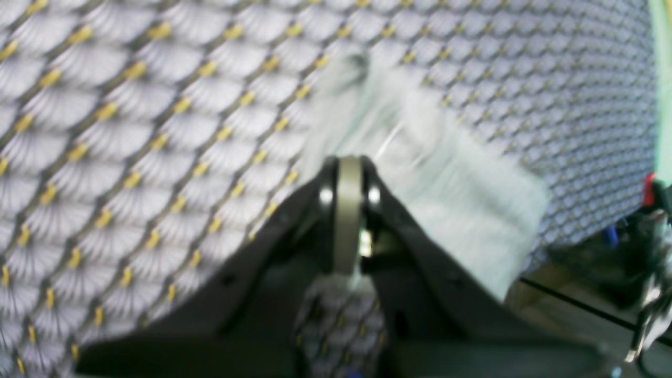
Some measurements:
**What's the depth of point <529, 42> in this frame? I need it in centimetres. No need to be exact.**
28 cm

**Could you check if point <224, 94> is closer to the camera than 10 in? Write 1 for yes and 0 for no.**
1

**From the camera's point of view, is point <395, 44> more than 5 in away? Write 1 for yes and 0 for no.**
1

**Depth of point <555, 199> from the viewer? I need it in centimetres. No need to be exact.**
35 cm

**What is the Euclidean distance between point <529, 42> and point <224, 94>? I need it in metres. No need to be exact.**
0.29 m

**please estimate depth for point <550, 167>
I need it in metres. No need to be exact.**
0.33 m

